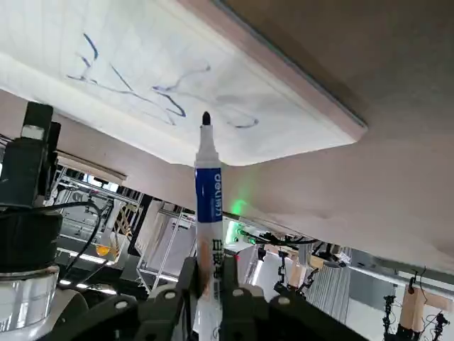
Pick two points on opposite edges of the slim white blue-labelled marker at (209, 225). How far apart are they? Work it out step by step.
Actual span ≈ 1.2 cm
Opposite edges: (196, 226), (222, 225)
Span in pixels = sqrt((222 - 196)^2 + (226 - 225)^2) = 26 px
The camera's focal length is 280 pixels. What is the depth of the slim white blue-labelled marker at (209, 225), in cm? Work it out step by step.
Depth = focal length * actual span / span in pixels = 280 * 1.2 / 26 = 12.9 cm
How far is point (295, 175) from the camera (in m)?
0.28
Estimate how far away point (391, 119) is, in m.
0.13
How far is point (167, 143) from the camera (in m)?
0.27
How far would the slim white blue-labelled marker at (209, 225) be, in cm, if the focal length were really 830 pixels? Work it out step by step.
Depth = focal length * actual span / span in pixels = 830 * 1.2 / 26 = 38.3 cm
